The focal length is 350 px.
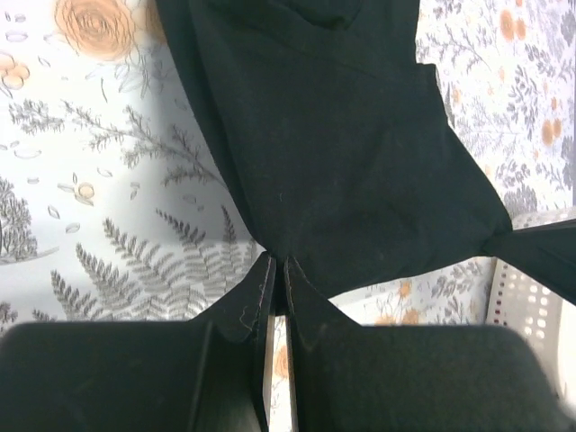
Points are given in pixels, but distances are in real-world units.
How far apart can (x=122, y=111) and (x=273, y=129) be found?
9.4 centimetres

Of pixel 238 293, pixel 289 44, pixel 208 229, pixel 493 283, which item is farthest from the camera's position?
pixel 493 283

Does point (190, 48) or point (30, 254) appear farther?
point (190, 48)

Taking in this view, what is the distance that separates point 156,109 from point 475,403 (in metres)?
0.22

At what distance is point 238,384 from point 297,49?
0.25m

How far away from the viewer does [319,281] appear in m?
0.24

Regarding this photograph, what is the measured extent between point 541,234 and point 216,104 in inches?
10.04

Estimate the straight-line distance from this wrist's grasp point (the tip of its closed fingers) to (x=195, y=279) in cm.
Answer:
9.7

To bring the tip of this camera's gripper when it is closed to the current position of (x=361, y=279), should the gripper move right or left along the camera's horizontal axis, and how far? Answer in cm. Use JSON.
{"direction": "right", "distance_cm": 6.2}

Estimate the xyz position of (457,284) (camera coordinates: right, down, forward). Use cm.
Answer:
(20.1, 7.4, 39.9)

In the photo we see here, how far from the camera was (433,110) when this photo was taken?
34.1cm

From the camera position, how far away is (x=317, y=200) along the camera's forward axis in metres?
0.25

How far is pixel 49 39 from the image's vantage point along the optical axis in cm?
18.1

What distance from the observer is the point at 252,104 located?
0.760 ft

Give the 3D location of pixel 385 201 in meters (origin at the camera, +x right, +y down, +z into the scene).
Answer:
(0.085, -0.015, 0.288)

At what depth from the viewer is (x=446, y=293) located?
1.271ft

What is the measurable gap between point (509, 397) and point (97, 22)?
0.780 ft

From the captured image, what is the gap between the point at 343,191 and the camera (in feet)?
0.89

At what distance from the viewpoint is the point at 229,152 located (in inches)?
8.70

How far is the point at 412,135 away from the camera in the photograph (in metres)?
0.32

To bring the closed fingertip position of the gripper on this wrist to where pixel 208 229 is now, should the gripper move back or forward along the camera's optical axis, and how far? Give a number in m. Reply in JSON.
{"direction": "forward", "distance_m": 0.082}

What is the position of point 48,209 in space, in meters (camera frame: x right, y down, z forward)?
(-0.121, -0.005, 0.182)

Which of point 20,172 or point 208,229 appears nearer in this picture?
point 20,172

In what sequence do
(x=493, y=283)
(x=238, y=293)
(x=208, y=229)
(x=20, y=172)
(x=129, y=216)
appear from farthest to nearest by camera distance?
(x=493, y=283) → (x=208, y=229) → (x=129, y=216) → (x=20, y=172) → (x=238, y=293)

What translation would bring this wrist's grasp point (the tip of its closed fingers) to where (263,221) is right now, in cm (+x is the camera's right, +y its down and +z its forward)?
(-0.9, -1.6, 6.7)

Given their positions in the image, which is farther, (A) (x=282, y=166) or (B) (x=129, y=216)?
(A) (x=282, y=166)

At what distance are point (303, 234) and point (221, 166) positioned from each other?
2.75 inches
